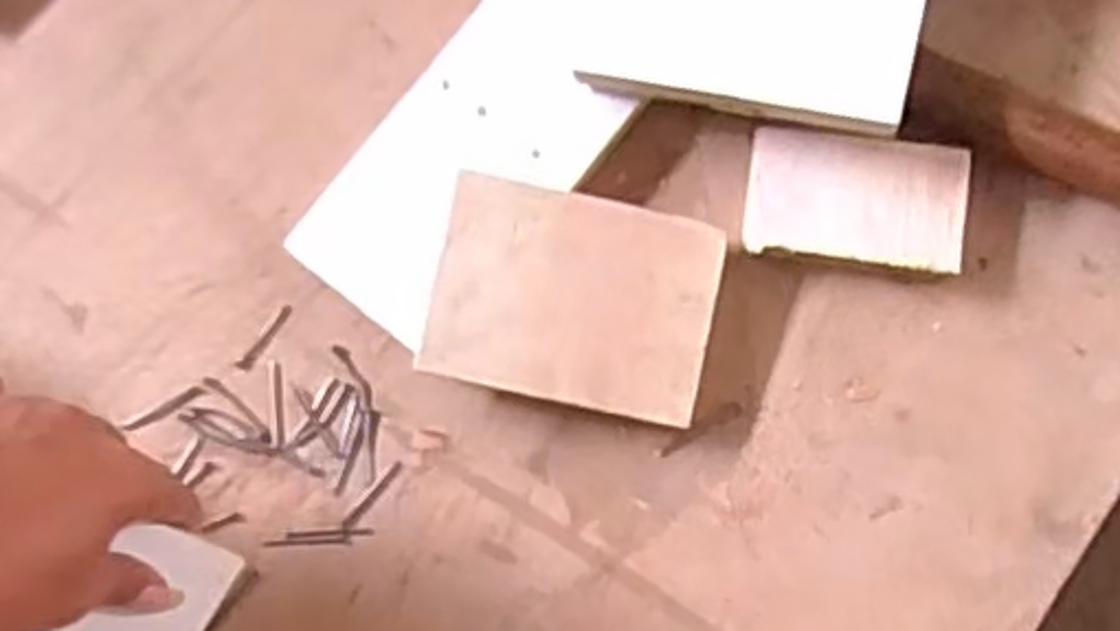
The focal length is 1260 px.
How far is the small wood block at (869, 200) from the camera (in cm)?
59.0
